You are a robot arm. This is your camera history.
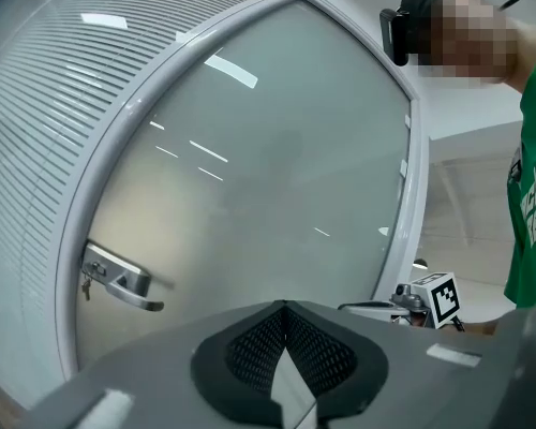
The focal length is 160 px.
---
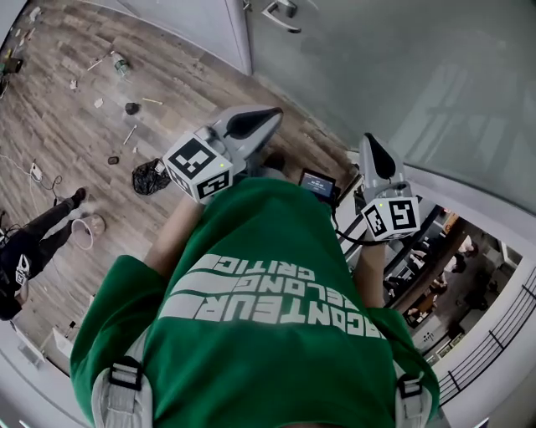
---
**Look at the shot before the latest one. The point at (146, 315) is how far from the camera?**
Measured from the camera, the point at (146, 315) is 29.3 cm away.

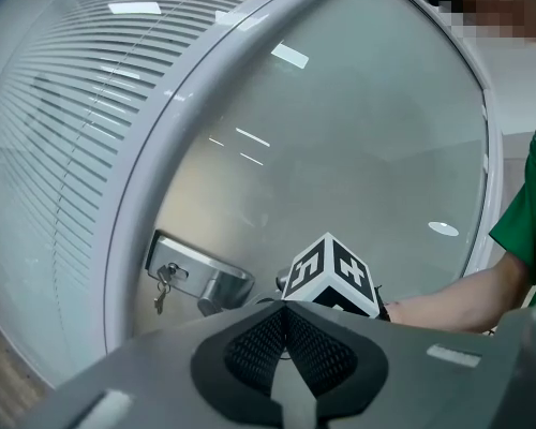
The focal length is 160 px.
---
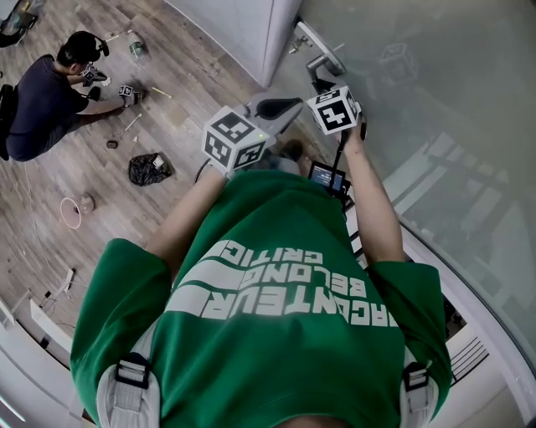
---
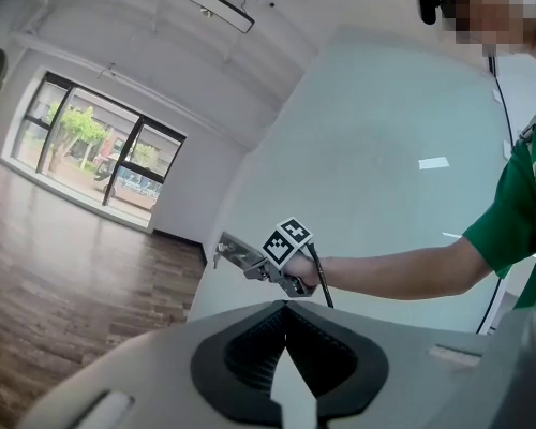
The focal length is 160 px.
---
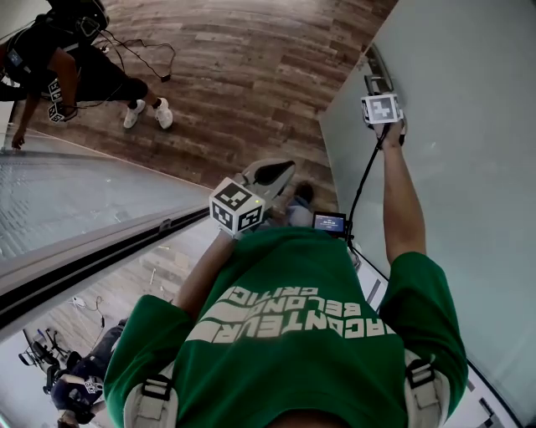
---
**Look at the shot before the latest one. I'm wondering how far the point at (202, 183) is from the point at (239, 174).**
In the real scene, the point at (239, 174) and the point at (202, 183) are separated by 67.6 cm, point to point.

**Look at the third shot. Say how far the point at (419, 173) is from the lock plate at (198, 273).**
Measured in 3D, the distance from the point at (419, 173) to the lock plate at (198, 273) is 48.4 cm.

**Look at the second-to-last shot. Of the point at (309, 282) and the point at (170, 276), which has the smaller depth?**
Between the point at (309, 282) and the point at (170, 276), the one that comes first in depth is the point at (309, 282).

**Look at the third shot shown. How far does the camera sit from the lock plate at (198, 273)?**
From where the picture was taken, the lock plate at (198, 273) is about 22.9 cm away.

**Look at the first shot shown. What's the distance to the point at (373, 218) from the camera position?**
The range from the camera to the point at (373, 218) is 50.8 cm.

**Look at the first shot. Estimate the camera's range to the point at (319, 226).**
By my estimate, the point at (319, 226) is 43.5 cm from the camera.

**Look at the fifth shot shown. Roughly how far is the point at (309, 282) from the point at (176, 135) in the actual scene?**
distance from the point at (309, 282) to the point at (176, 135) is roughly 324.3 cm

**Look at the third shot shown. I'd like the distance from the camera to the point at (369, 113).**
Relative to the camera, the point at (369, 113) sits at a depth of 24.7 cm.

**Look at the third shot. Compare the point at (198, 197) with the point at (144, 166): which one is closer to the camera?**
From the camera's viewpoint, the closer of the point at (198, 197) and the point at (144, 166) is the point at (144, 166).

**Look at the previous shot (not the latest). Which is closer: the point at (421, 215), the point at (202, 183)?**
In the comparison between the point at (421, 215) and the point at (202, 183), the closer to the camera is the point at (421, 215).

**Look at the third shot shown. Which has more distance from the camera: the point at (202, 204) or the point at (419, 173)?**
Of the pair the point at (419, 173) and the point at (202, 204), the one farther out is the point at (419, 173).

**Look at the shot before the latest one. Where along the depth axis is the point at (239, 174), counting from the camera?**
By my estimate, the point at (239, 174) is 288.9 cm from the camera.

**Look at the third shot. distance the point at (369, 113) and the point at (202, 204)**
A string stretched from the point at (369, 113) to the point at (202, 204) would measure 33.8 cm.

